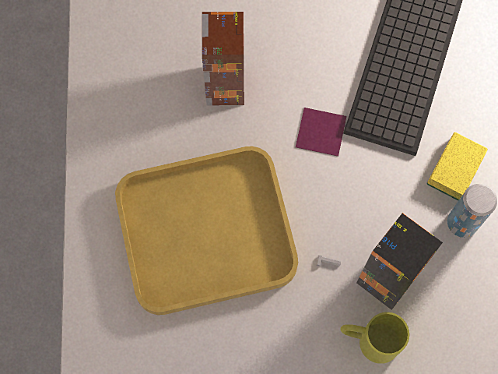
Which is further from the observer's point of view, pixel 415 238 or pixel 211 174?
pixel 211 174

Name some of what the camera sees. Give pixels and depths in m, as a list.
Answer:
- tray [205,230]: 1.613 m
- tile [320,132]: 1.669 m

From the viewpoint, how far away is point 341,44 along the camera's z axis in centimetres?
172.4

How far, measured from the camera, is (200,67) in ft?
5.61

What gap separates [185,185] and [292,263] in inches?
8.95

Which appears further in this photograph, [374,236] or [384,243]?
[374,236]

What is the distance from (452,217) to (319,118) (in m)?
0.29

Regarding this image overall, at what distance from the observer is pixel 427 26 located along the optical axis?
1.72m

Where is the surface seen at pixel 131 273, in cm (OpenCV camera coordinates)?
(-19.0, 14.1, 156.6)

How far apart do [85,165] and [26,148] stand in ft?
3.51

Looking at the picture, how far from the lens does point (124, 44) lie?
1.72 m

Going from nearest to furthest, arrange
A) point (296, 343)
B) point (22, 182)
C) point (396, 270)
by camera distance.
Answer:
point (396, 270)
point (296, 343)
point (22, 182)

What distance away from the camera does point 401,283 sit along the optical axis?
141.8cm

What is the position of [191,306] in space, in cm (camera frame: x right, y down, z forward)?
(-9.4, 19.3, 156.0)

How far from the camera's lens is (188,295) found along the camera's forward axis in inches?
62.15

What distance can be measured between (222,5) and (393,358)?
698 millimetres

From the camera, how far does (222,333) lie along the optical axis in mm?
1562

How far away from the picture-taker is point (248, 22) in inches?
68.39
